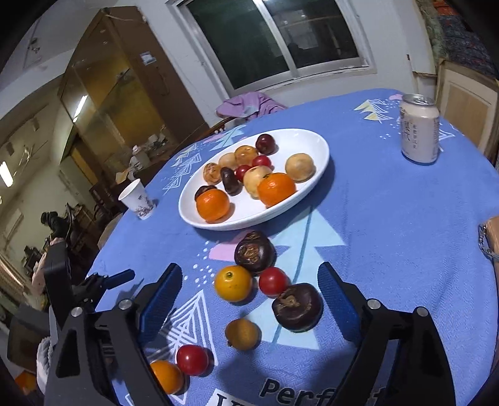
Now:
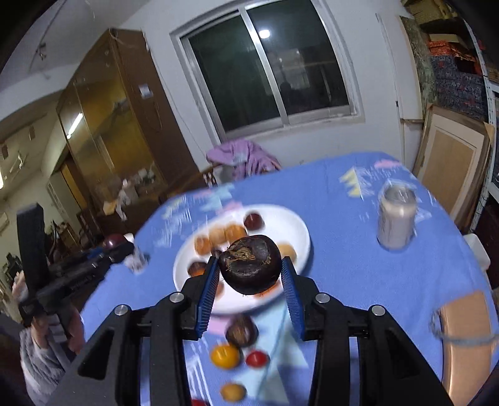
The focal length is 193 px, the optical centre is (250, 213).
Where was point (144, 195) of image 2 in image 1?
[156, 157]
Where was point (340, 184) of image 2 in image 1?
[356, 112]
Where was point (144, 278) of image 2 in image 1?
[152, 220]
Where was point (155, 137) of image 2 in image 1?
[162, 100]
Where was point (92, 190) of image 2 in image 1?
[103, 165]
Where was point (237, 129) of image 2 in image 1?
[246, 85]
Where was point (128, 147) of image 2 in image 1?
[135, 114]
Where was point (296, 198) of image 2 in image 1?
[311, 125]
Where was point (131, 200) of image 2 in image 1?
[143, 165]
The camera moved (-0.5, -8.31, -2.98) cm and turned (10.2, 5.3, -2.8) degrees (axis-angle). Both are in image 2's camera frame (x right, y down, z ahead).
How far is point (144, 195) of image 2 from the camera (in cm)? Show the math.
Match in image 1: (156, 157)
Lens distortion: too large to triangulate
Depth by eye ≈ 128.3 cm
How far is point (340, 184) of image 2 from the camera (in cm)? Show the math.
Match in image 1: (356, 112)
Lens distortion: too large to triangulate
Depth by eye ≈ 44.4 cm
